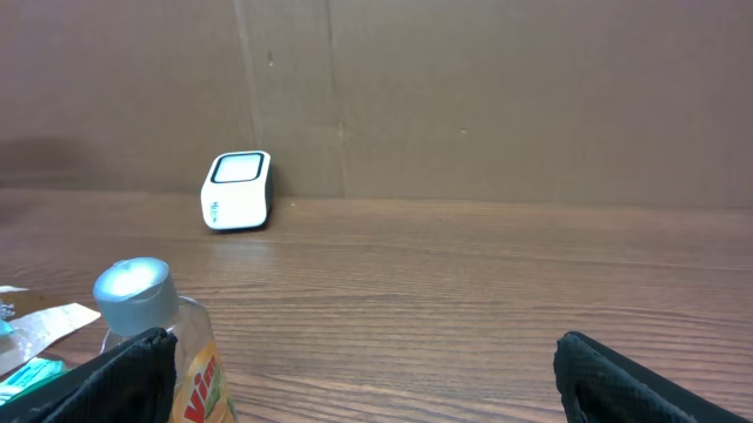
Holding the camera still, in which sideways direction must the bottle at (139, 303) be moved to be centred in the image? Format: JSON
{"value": "right"}

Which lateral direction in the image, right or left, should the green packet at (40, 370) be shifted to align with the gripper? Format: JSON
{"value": "right"}

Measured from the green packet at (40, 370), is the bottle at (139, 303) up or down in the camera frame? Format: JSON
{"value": "up"}

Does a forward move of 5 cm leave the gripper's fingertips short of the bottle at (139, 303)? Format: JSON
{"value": true}

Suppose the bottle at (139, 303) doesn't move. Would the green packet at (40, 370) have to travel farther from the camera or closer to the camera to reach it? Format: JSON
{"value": "closer"}

